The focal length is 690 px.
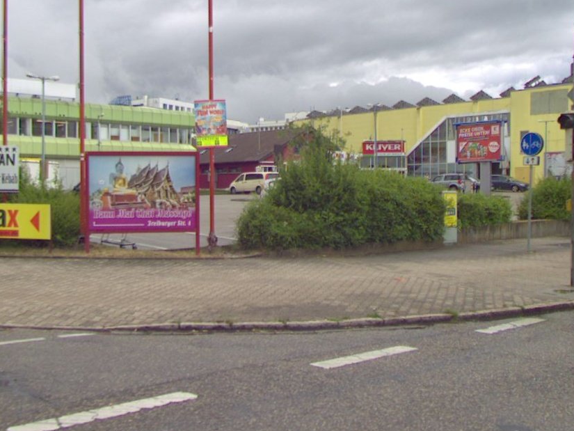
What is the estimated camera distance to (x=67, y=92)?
198 feet

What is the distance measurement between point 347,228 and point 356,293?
5.66m

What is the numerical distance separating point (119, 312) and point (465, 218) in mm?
14079

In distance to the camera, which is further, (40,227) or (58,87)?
(58,87)

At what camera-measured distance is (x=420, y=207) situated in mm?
18414

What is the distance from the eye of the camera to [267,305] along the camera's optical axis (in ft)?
31.9

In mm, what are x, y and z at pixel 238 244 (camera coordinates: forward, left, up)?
(15788, 1118, -624)

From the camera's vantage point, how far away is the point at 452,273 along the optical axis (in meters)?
13.3

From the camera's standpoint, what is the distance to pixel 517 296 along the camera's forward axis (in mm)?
10807

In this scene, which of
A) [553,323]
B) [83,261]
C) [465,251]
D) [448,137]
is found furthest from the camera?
[448,137]

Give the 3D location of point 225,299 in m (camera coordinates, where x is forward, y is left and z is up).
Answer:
(10.03, 0.90, -1.18)

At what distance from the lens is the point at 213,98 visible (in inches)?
584

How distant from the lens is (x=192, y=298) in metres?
10.1

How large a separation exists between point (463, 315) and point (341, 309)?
1659 mm

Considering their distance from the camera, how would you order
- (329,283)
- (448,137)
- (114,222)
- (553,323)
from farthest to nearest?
(448,137) → (114,222) → (329,283) → (553,323)

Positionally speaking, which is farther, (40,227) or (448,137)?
(448,137)

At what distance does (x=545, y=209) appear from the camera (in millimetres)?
25072

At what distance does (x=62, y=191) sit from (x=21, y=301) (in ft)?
20.6

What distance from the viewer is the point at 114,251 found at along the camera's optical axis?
14226mm

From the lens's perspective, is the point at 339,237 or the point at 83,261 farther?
the point at 339,237

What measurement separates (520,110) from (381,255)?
197 ft

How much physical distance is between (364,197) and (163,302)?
8.07 meters

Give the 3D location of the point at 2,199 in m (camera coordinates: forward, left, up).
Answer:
(15.55, 6.61, 0.35)
